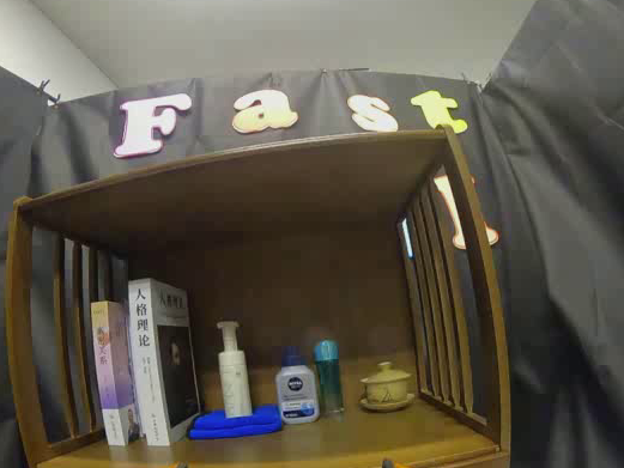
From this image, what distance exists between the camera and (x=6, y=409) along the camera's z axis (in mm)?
663

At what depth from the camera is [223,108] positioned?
153.5cm

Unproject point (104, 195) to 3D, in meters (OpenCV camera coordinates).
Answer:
(-0.263, -0.069, 0.457)

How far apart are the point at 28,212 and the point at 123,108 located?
124.4 centimetres

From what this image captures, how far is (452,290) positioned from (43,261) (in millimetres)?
1039

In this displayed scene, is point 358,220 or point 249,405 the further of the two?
point 358,220

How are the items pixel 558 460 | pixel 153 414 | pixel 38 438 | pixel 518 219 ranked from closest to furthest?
pixel 38 438 → pixel 153 414 → pixel 558 460 → pixel 518 219

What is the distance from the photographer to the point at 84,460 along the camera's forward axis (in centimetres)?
35.1

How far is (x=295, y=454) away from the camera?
37.6cm

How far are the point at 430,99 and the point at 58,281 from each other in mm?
1690

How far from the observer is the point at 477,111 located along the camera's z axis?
1.63 meters

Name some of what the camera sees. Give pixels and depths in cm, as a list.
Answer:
- small white-and-blue bottle (297,389): 55.5 cm
- countertop (340,444): 39.7 cm
- folded blue cloth (232,424): 48.3 cm
- lidded ceramic cup (386,384): 56.2 cm
- white pump bottle (232,371): 58.0 cm

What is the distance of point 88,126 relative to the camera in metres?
1.33

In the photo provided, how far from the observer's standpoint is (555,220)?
43.43 inches

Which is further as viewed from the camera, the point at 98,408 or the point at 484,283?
the point at 98,408

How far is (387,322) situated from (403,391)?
17.1cm

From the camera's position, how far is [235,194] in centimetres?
53.6

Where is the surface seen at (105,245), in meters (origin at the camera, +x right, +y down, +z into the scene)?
(-0.369, 0.010, 0.643)
